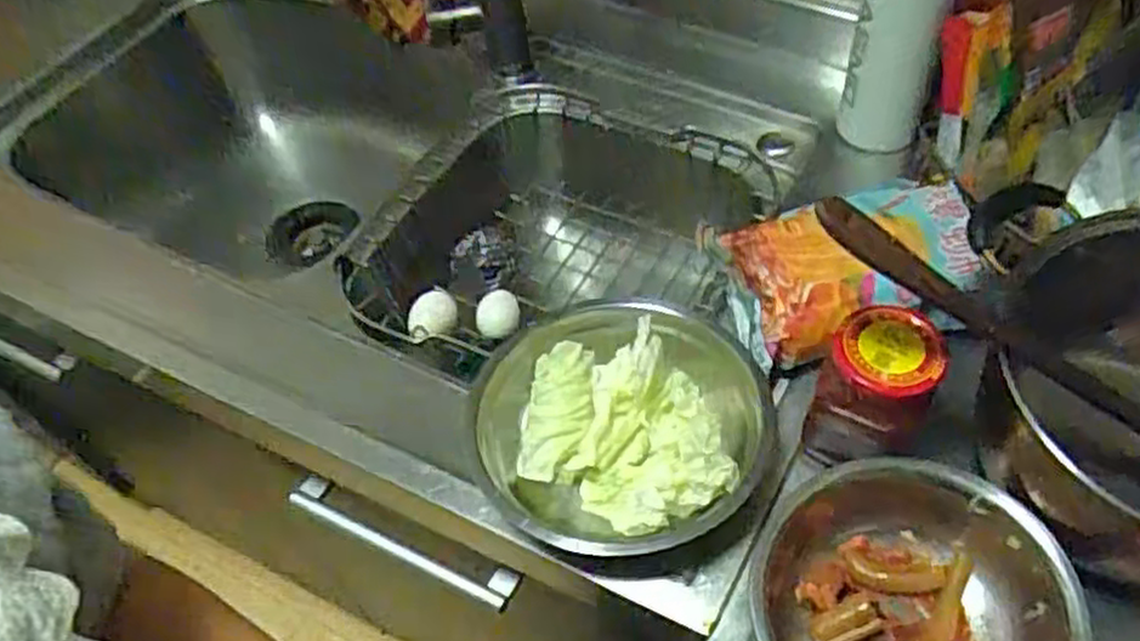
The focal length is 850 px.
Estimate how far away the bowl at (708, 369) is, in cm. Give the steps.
Endpoints: (466, 425), (776, 425)
Actual size ≈ 21.4 cm
Size in the image = 776 - 466 = 310 px
Depth = focal length × actual size / size in the image = 850 × 21.4 / 310 = 58.7 cm
